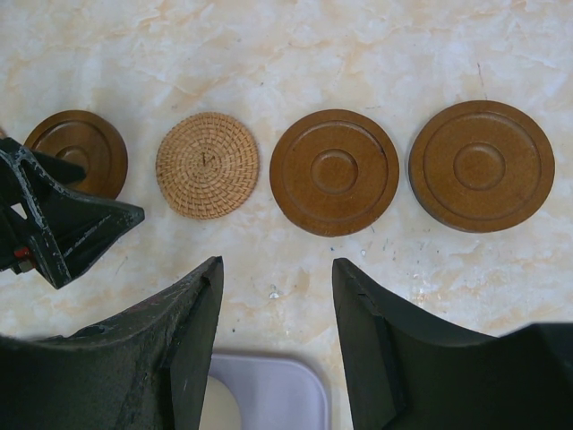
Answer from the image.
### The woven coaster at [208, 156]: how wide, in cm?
about 9.7 cm

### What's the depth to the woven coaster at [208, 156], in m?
about 0.318 m

